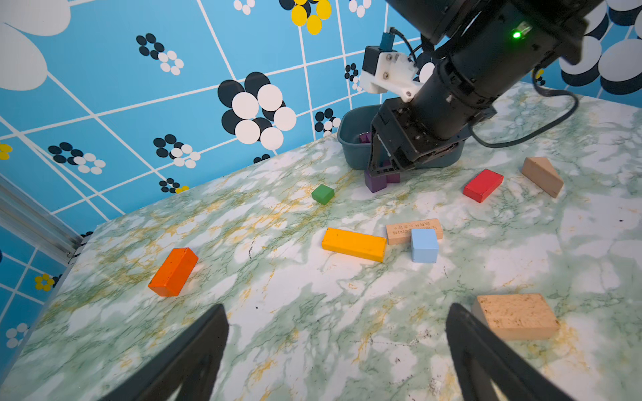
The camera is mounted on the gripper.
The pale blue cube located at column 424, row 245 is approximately 3.2 centimeters in width.
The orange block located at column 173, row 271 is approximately 4.0 centimeters in width.
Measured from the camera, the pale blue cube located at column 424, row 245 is 28.5 centimeters away.
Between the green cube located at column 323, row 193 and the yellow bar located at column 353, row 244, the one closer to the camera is the yellow bar.
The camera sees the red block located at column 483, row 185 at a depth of 35.5 centimeters.
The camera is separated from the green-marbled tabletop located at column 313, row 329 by 26.3 centimeters.
